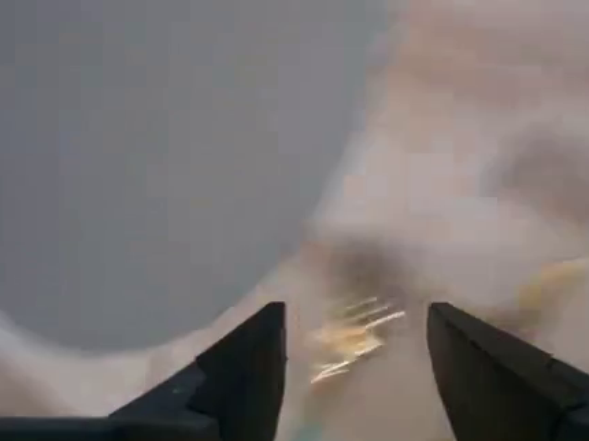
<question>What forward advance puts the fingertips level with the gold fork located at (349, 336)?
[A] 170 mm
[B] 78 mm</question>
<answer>B</answer>
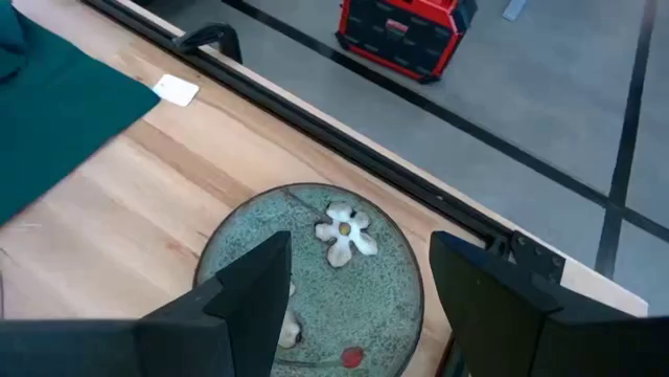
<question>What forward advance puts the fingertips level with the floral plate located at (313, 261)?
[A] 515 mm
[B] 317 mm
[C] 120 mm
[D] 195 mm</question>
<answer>D</answer>
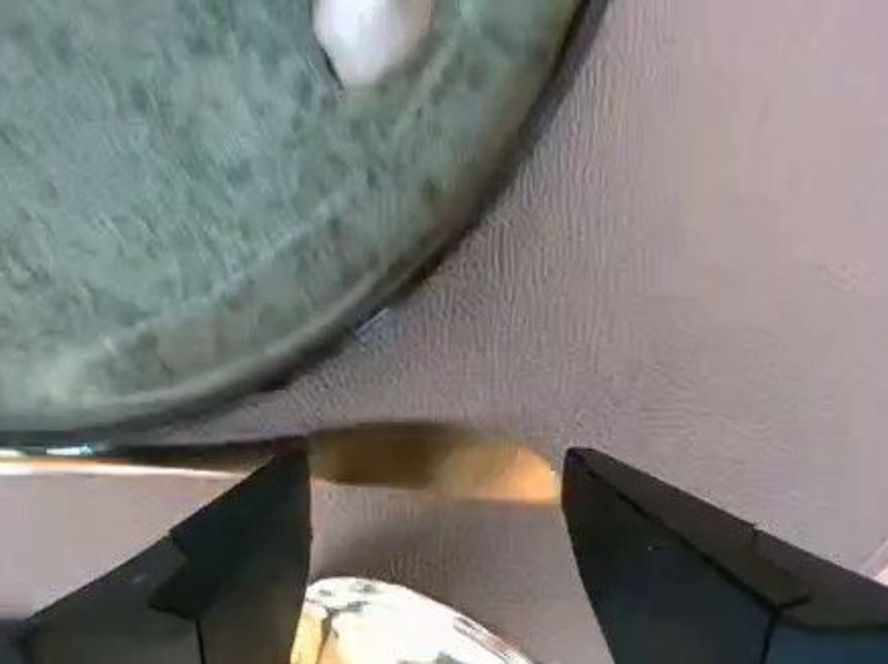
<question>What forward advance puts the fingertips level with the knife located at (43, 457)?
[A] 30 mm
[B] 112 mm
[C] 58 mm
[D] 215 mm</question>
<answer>A</answer>
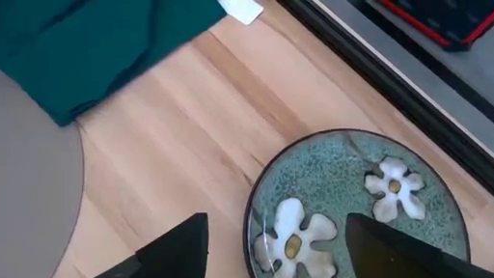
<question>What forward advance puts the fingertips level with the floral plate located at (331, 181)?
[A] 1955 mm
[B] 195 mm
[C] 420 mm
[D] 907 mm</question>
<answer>B</answer>
